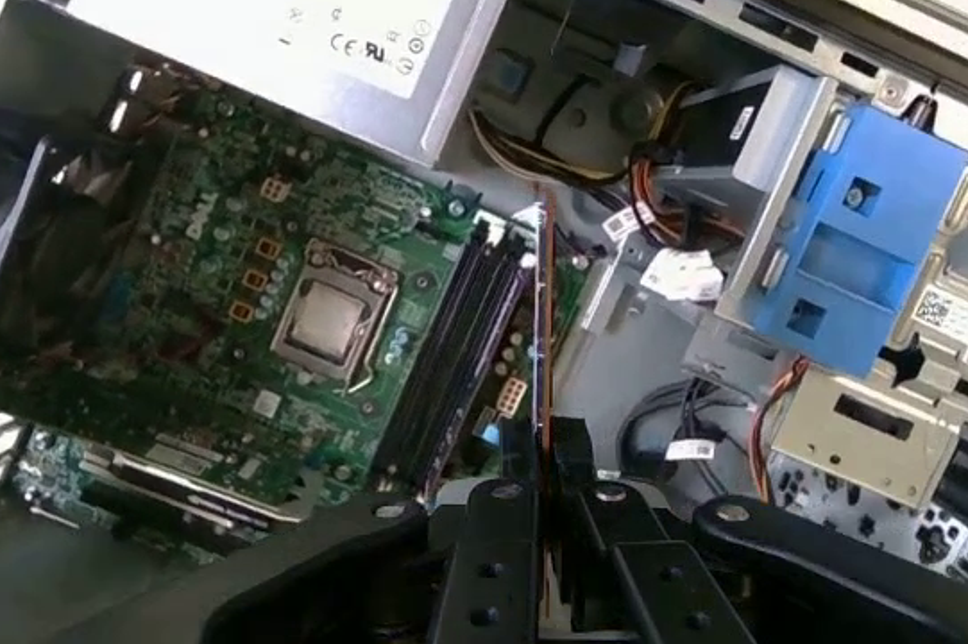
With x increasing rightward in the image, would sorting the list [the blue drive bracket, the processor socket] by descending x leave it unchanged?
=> yes
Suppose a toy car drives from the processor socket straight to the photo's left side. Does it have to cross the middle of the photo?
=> no
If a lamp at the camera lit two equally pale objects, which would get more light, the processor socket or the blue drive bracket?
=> the blue drive bracket
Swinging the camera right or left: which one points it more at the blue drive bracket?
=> right
